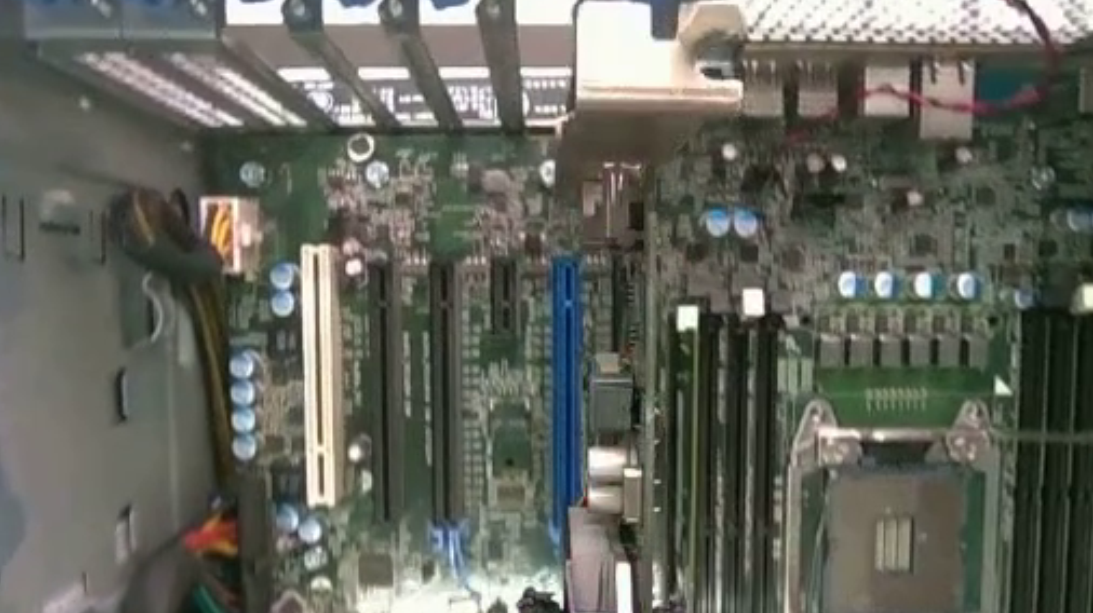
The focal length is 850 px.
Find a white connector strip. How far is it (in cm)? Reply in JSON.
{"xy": [322, 363], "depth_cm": 27.8}
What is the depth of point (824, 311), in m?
0.294
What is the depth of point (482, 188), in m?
0.288
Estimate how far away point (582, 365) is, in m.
0.292
